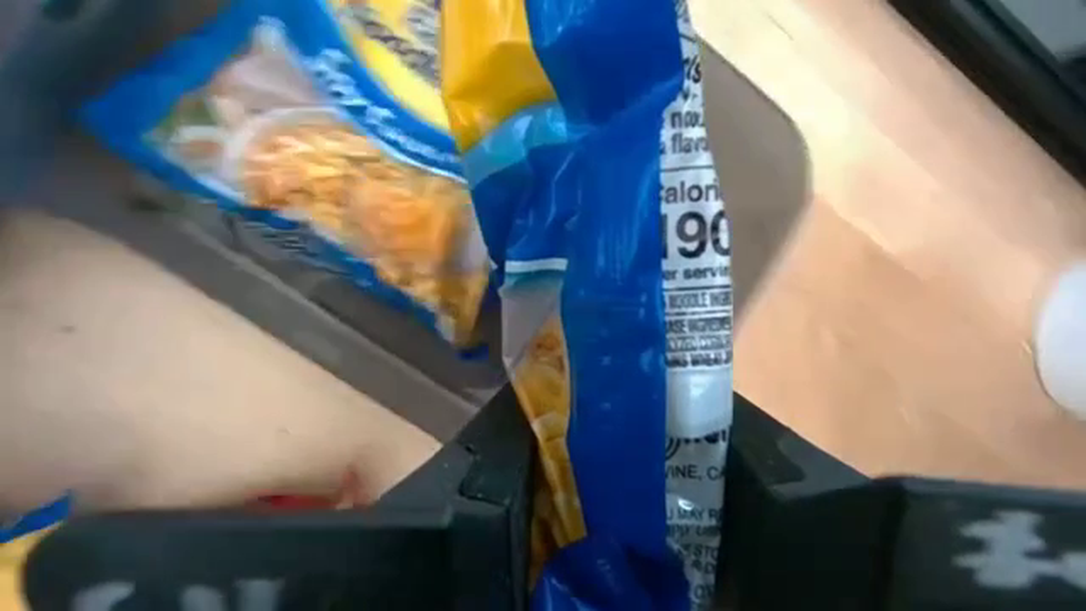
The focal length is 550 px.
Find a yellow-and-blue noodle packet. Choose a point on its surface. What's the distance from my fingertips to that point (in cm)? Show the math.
Where the fingertips would meet: pixel (597, 400), depth ≈ 10.9 cm
Yellow-and-blue noodle packet: pixel (570, 73), depth ≈ 7.0 cm
Ahead = object depth − fingertip depth = 7.0 − 10.9 = -3.9 cm
Right of the fingertips ≈ -0.7 cm
Down from the fingertips ≈ -4.8 cm
Distance = √(ahead² + right² + down²) = √((-3.9)² + (-0.7)² + (-4.8)²) = 6.2 cm
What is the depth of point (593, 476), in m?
0.069
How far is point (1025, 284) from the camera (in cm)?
27.8
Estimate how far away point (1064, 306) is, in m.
0.281
